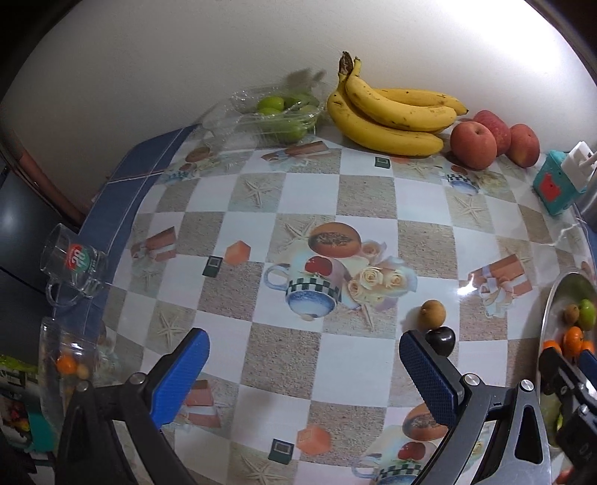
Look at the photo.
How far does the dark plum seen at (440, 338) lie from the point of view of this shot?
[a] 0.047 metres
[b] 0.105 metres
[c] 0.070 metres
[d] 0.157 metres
d
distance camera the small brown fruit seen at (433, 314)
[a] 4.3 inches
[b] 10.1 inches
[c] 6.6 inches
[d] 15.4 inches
c
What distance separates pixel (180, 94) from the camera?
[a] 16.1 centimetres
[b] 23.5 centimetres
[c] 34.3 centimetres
c
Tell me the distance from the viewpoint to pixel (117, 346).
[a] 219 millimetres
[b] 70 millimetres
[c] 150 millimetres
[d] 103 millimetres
a
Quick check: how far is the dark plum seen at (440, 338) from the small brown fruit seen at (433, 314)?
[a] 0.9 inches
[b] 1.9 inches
a
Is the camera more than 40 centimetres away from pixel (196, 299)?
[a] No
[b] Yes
a
